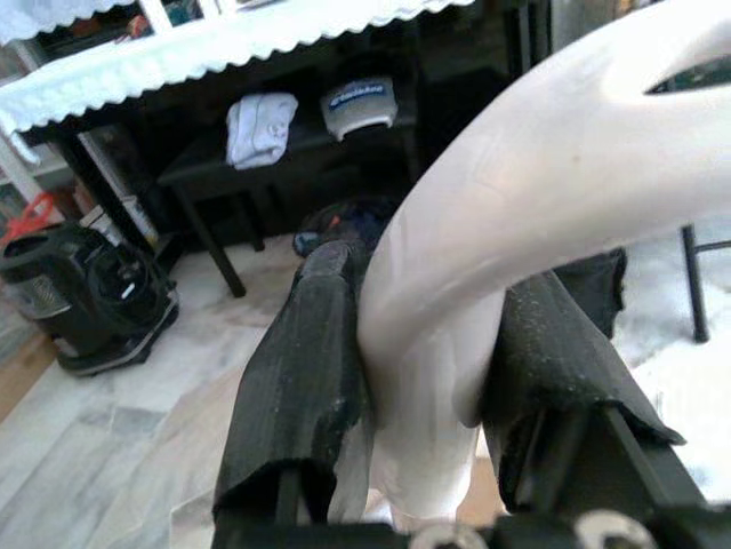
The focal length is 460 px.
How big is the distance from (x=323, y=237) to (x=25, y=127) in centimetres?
88.4

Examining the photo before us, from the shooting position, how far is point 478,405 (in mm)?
71

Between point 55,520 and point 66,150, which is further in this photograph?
point 66,150

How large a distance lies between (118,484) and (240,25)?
1080 mm

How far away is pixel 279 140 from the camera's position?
3.623ft

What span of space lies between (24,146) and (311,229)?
845 millimetres

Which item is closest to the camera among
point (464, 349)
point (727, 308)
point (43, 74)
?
point (464, 349)

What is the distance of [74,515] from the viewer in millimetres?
1004

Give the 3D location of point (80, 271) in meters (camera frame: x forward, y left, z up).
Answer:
(1.204, 0.746, -0.004)

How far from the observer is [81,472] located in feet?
3.577

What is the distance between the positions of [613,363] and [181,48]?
1.260m

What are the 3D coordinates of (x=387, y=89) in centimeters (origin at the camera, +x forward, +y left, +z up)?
(112.0, -5.5, 43.8)

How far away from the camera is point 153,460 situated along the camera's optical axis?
1.060 meters

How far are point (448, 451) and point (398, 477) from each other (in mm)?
13

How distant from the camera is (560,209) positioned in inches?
2.66

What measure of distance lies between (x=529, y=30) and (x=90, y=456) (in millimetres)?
1457

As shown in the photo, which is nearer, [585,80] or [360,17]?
[585,80]

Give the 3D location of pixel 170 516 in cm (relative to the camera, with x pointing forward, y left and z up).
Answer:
(94.2, 39.9, -50.4)

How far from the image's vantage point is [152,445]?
109.7cm

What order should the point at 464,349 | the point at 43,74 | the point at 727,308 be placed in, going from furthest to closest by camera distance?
the point at 43,74 → the point at 727,308 → the point at 464,349

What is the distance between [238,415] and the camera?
2.46 inches

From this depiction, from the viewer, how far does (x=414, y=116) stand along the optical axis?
1.064 metres
